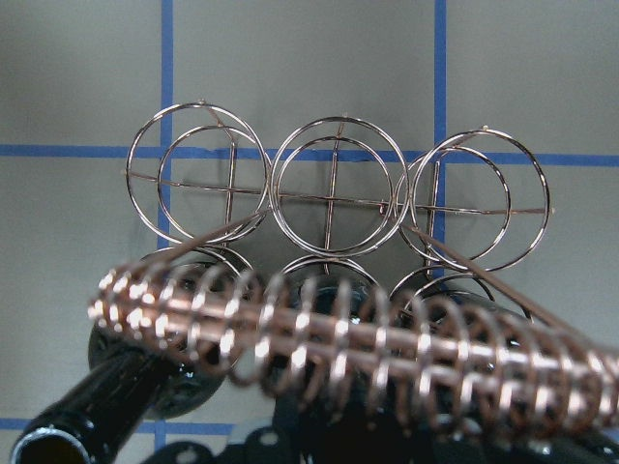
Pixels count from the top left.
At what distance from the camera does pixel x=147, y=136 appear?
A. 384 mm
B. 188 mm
A
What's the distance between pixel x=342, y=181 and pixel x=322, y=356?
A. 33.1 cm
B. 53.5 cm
A
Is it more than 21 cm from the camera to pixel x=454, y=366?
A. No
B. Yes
A
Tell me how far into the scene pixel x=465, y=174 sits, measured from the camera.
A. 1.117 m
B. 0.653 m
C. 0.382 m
C
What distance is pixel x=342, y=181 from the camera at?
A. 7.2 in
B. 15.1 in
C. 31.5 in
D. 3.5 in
B
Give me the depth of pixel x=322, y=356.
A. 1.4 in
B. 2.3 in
B
